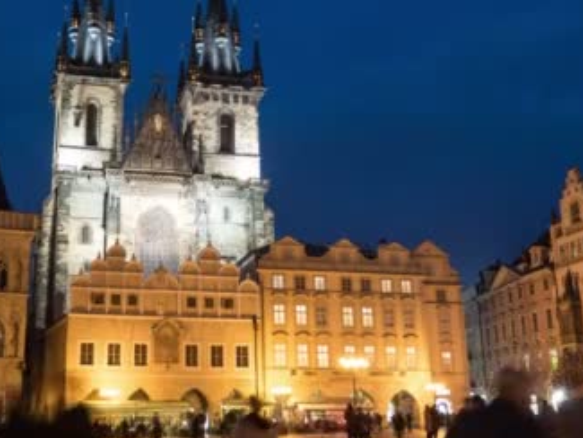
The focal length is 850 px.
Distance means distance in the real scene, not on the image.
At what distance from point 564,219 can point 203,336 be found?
25.4 meters

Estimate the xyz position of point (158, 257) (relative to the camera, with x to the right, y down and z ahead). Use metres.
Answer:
(-10.74, 3.13, 68.29)

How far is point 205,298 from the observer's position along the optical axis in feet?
178

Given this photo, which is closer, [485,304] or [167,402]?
[167,402]

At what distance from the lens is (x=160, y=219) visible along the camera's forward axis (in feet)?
227

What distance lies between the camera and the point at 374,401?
57.7 meters

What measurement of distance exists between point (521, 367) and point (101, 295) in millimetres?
48001

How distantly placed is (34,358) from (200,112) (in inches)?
1056

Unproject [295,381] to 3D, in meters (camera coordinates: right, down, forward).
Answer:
(0.18, 10.44, 55.49)

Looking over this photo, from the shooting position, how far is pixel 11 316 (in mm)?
46597

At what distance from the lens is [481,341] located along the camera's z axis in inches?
3172

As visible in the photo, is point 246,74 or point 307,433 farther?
point 246,74

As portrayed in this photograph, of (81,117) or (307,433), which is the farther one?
(81,117)

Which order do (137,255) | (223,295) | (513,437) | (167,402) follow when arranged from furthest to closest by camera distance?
(137,255)
(223,295)
(167,402)
(513,437)

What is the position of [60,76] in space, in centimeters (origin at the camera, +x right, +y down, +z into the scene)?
(-2016, -1244, 7240)

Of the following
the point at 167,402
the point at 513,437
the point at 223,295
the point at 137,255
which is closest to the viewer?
the point at 513,437

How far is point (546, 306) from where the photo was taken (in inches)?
2535

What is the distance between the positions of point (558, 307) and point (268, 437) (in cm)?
5172

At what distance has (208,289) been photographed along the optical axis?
180 ft

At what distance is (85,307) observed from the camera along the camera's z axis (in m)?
51.1

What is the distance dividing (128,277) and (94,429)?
154ft

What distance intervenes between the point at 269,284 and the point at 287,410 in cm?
818

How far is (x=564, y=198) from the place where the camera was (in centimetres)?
5916
